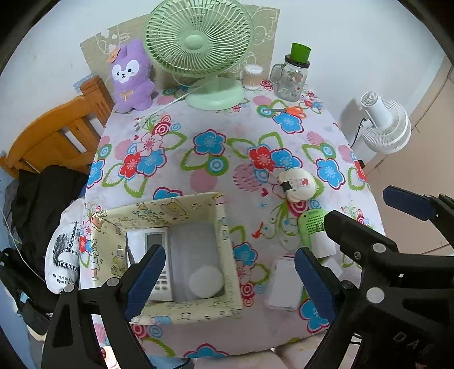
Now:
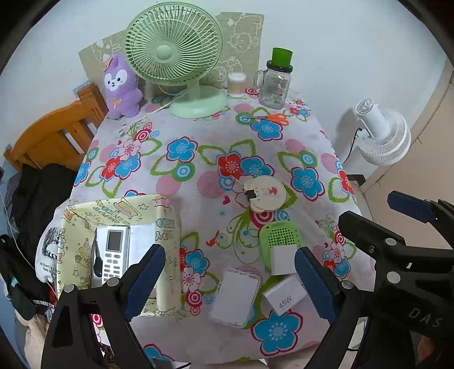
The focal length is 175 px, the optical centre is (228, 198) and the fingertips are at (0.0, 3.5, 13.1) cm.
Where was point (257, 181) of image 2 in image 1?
[290, 173]
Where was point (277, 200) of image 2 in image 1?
[309, 190]
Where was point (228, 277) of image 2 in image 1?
[280, 265]
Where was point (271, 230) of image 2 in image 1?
[308, 218]
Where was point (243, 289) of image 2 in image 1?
[292, 274]
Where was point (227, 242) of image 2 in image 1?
[271, 232]
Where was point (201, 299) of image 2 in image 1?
[253, 289]
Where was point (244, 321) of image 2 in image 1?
[297, 303]
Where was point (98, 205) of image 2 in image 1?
[139, 209]
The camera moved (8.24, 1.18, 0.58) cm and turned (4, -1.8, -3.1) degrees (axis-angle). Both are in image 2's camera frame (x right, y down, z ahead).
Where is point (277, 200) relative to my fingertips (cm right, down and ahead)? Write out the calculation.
Same point in image 1: (309, 190)
Lens distortion: too large to triangulate
Estimated depth ≈ 31.0 cm
Right of the camera ≈ 8.8 cm
Down from the camera ≈ 0.5 cm
From the fingertips = (right, down, depth) - fingertips = (8.8, 0.5, 31.0) - (0.0, 3.5, 13.1) = (8.8, -3.0, 17.9) cm
Would the fingertips close on that exact spot? no
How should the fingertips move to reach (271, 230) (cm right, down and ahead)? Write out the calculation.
Same point in image 1: (308, 218)
Lens distortion: too large to triangulate
Estimated depth ≈ 28.4 cm
Right of the camera ≈ 7.2 cm
Down from the camera ≈ 5.5 cm
From the fingertips = (right, down, depth) - fingertips = (7.2, 5.5, 28.4) - (0.0, 3.5, 13.1) = (7.2, 2.0, 15.3) cm
Would the fingertips close on that exact spot? no
